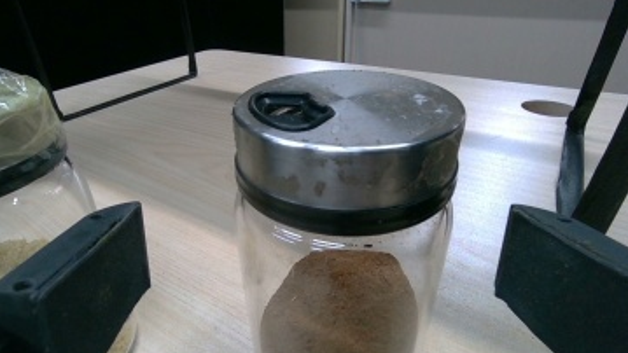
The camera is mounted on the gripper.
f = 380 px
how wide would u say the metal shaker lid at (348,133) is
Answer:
The estimated width of the metal shaker lid at (348,133) is 1.9 in.
